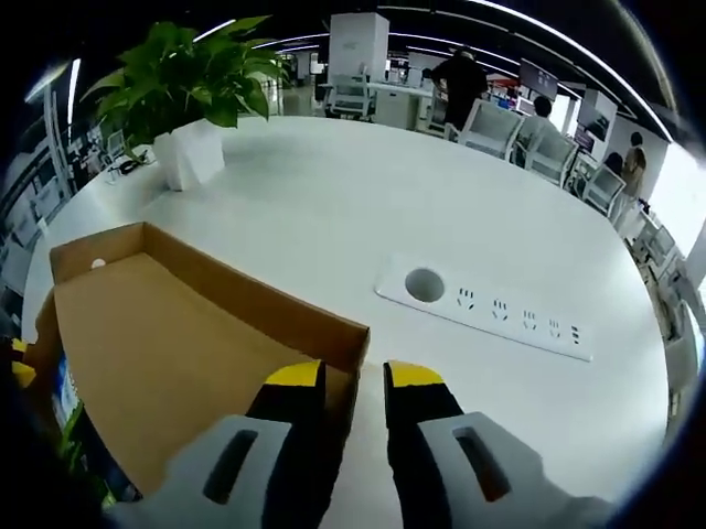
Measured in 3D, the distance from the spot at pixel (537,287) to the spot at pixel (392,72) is 5.599 metres.
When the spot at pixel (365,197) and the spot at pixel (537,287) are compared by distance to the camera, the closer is the spot at pixel (537,287).
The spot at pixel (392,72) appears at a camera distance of 3.855 metres.
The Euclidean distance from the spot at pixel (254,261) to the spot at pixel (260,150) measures 0.369 metres.
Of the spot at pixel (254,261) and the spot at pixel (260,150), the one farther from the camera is the spot at pixel (260,150).
